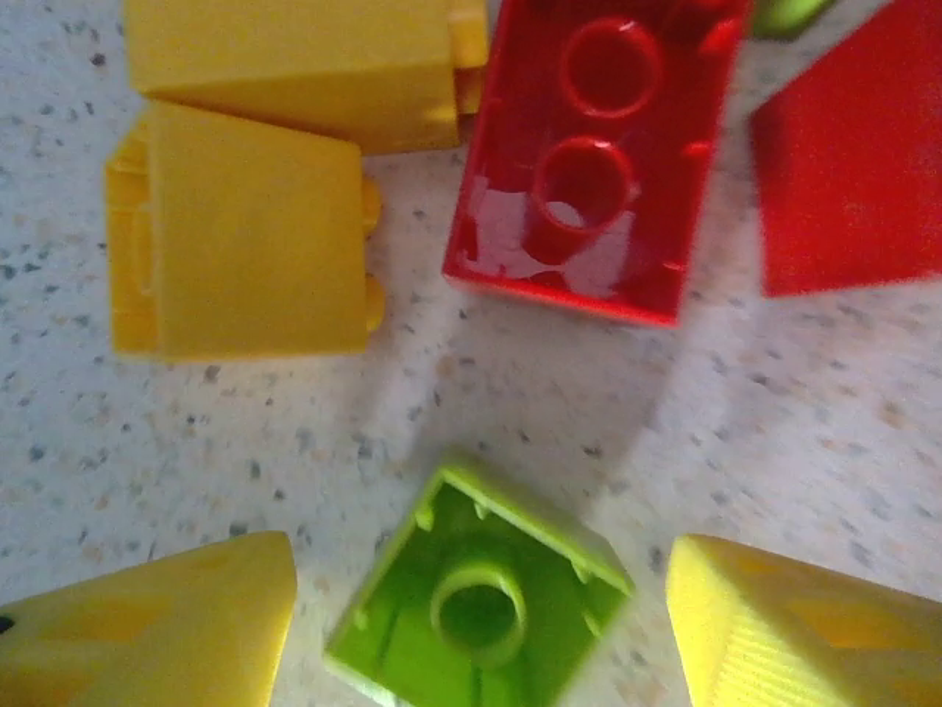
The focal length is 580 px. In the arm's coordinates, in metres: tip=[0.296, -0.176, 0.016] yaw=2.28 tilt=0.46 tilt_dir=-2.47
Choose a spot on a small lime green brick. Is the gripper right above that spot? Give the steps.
Small lime green brick: at (492, 595)
Where the gripper would land: (478, 563)
Error right in the picture ~ 0.002 m
Error up in the picture ~ -0.002 m
Picture right, in the arm's axes = (cos(yaw), sin(yaw)) = (cos(2.28), sin(2.28)) = (-0.651, 0.759)
Picture up, in the arm's axes = (-sin(yaw), cos(yaw)) = (-0.759, -0.651)
Move = error right * picture right + error up * picture up = 0.002 * (-0.651, 0.759) + (-0.002) * (-0.759, -0.651) = (0.000, 0.003) m
Goal = tip + move = (0.296, -0.176) + (0.000, 0.003) = (0.296, -0.173) m
Length of the move = sqrt(0.000**2 + 0.003**2) = 0.003 m
Lined up (within 0.02 m)? 0.003 < 0.02, so yes
